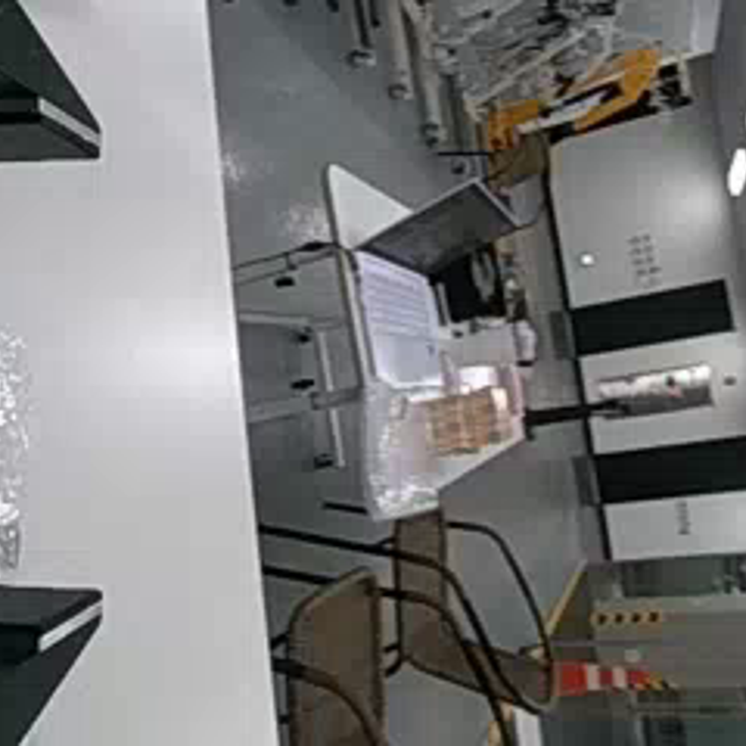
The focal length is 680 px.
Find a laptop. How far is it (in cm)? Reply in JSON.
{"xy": [461, 222], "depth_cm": 120.1}
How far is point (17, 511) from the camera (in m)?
0.336
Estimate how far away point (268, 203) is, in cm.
244.2
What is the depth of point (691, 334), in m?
9.546
